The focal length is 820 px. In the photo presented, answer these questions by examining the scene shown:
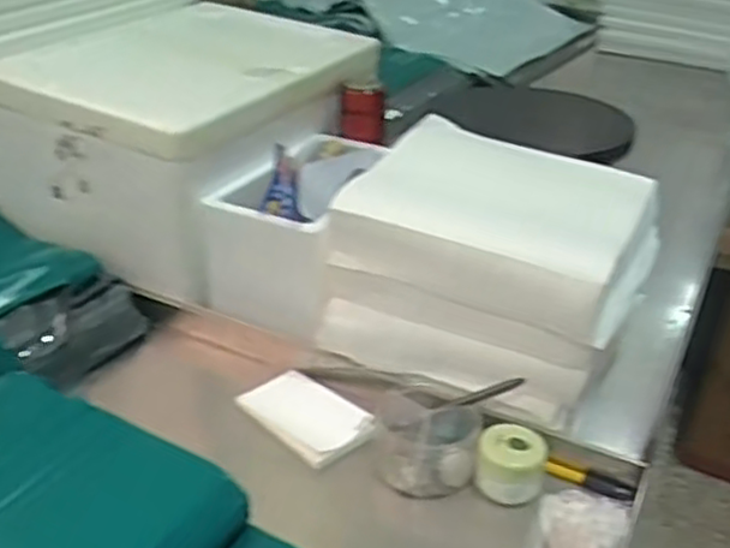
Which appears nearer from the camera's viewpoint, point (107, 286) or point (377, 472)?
point (377, 472)

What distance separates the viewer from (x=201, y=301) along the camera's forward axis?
3.208ft

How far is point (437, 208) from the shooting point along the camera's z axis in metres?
0.798

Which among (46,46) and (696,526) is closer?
(46,46)

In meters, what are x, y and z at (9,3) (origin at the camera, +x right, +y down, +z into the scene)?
(-0.436, -0.332, 1.001)

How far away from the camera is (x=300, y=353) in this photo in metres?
0.888

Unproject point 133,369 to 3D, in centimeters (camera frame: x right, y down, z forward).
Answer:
(-26.9, 11.1, 95.5)

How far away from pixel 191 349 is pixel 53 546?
323 millimetres

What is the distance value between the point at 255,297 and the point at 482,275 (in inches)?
11.15

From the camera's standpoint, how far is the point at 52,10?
1042mm

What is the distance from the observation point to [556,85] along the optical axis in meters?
1.868

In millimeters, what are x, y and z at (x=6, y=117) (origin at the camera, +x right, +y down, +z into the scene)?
(-430, -188, 981)

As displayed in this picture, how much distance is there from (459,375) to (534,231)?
0.516 ft

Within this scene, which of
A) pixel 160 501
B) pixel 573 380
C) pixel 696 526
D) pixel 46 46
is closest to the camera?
pixel 160 501

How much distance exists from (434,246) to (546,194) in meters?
0.153

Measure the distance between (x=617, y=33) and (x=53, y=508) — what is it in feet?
6.021

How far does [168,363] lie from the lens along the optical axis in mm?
950

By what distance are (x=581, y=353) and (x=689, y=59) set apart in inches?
59.00

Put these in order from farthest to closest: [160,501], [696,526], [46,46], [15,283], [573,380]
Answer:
1. [696,526]
2. [46,46]
3. [15,283]
4. [573,380]
5. [160,501]

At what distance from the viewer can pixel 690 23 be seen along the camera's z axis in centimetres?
189.0

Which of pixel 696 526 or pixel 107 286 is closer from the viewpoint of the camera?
pixel 107 286

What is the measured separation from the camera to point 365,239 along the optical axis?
2.582 ft

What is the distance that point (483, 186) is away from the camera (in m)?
0.831
